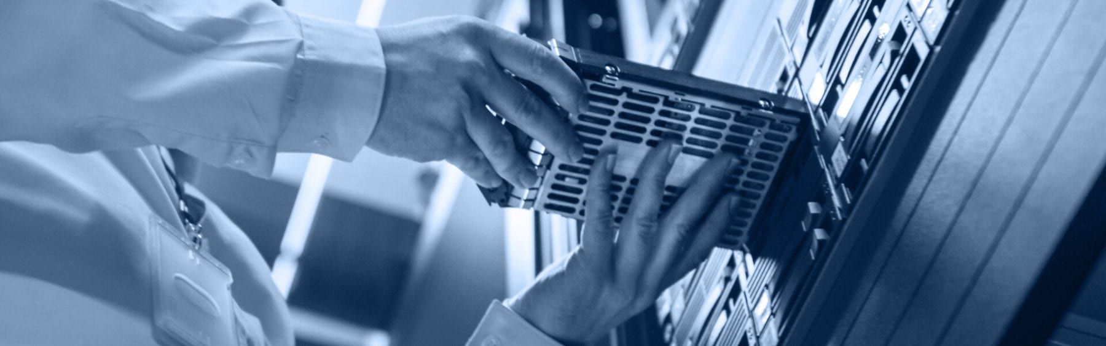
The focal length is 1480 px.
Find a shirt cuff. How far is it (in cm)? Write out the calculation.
Pixel: (334, 88)
Edge pixels: (324, 153), (345, 23)
Apparent span = √((345 − 324)² + (153 − 23)²) = 132 px
Real span ≈ 10.5 cm
Distance = focal length × real span / apparent span = 1480 × 10.5 / 132 = 117.7 cm
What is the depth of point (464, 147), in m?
1.208
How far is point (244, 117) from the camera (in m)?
1.145
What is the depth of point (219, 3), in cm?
115.7
